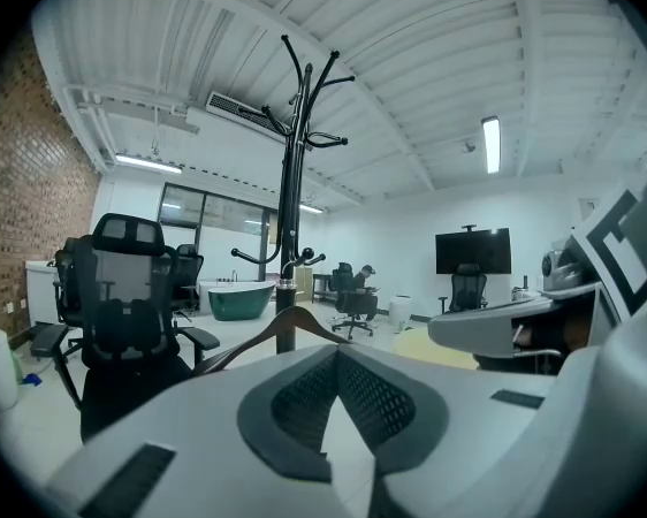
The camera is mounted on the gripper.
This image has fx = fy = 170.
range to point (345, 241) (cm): 548.6
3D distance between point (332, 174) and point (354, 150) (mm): 1052
